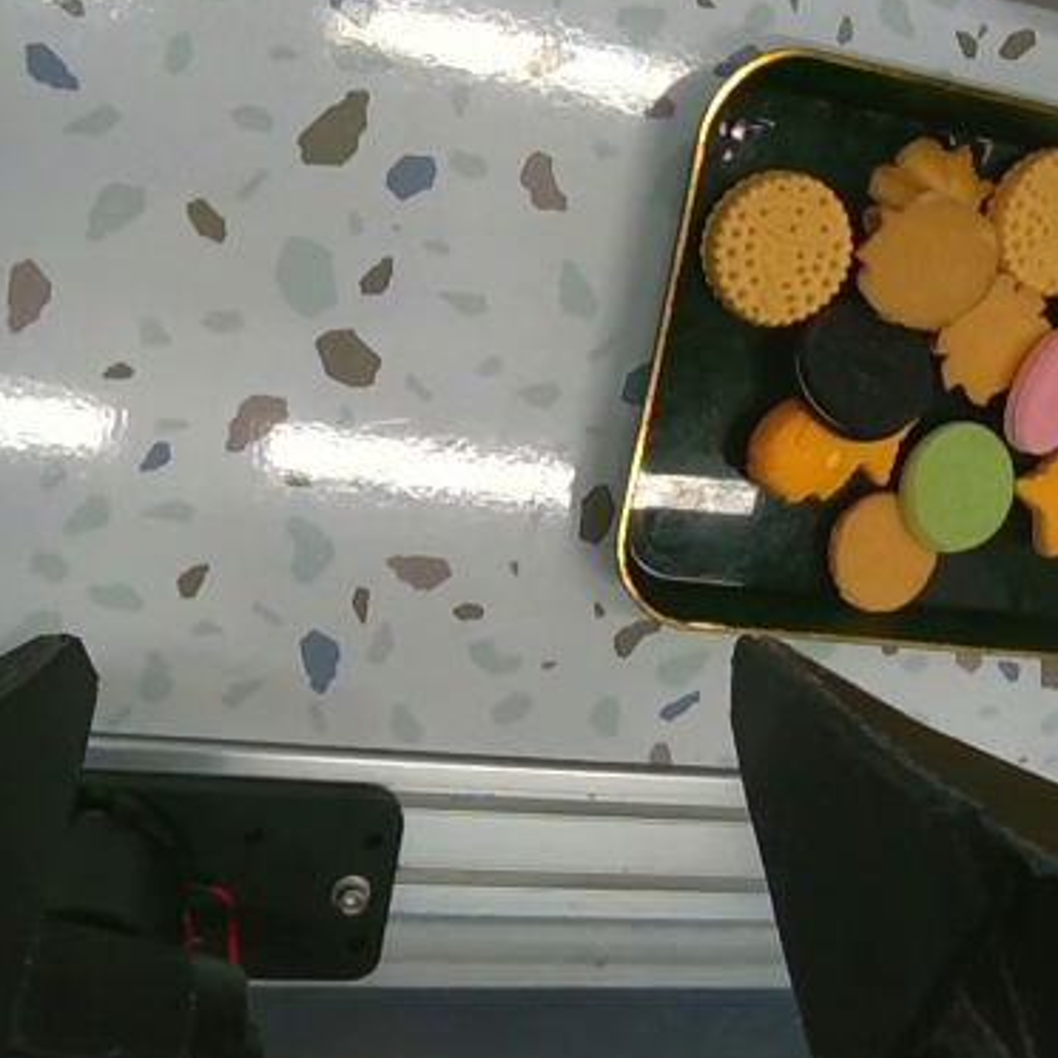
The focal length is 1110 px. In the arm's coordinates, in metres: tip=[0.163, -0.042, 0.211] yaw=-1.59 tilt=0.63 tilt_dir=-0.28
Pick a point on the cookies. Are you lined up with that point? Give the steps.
Cookies: at (962, 379)
Where the gripper would land if it went straight down: (306, 402)
Error right in the picture ≈ 0.215 m
Error up in the picture ≈ 0.005 m
Picture right, in the arm's axes = (cos(yaw), sin(yaw)) = (cos(-1.59), sin(-1.59)) = (-0.019, -1.000)
Picture up, in the arm's axes = (-sin(yaw), cos(yaw)) = (1.000, -0.019)
Move = error right × picture right + error up × picture up = 0.215 × (-0.019, -1.000) + 0.005 × (1.000, -0.019) = (0.001, -0.215) m
Goal = tip + move = (0.163, -0.042) + (0.001, -0.215) = (0.164, -0.257) m
Length of the move = √(0.001² + (-0.215)²) = 0.215 m
Lined up (within 0.02 m)? 0.215 ≥ 0.02, so no
